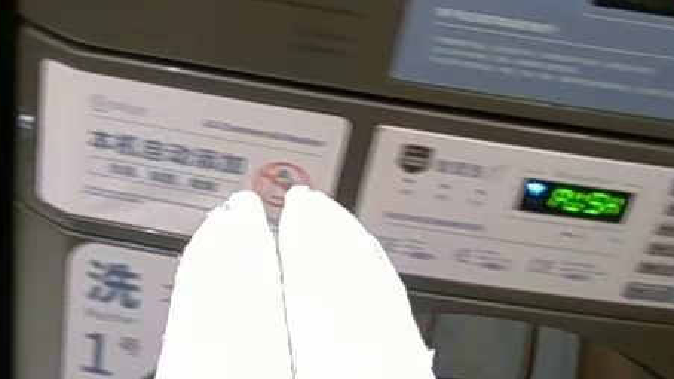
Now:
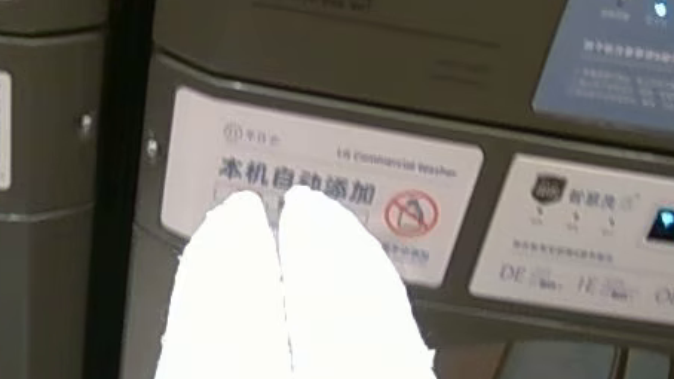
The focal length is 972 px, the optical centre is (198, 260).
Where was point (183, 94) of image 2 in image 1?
[47, 66]
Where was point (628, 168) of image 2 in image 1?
[493, 137]
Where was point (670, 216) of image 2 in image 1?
[538, 185]
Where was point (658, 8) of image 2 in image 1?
out of view
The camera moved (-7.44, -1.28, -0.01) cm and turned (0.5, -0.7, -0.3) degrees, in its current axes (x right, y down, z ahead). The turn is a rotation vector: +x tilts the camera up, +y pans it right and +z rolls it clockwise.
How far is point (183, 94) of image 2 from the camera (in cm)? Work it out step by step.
In image 1: (47, 66)
Lens distortion: small
With the camera's turn undone = (47, 66) rotated by (-0.5, 0.7, 0.3) degrees = (60, 74)
Shift in x = 60 - 183 = -123 px
Pixels from centre = 60 - 198 = -138 px
Depth = (focal length * move right - pixels from centre * move ahead) / shift = (972 * (-7.44) - (-138) * (-0.01)) / (-123) = (-7231.68 - 1.38) / (-123) = -7233.06 / (-123) = 58.8 cm
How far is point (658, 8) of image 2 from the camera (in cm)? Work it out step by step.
In image 1: out of view, so can't triangulate
Depth by eye ~ 52.1 cm
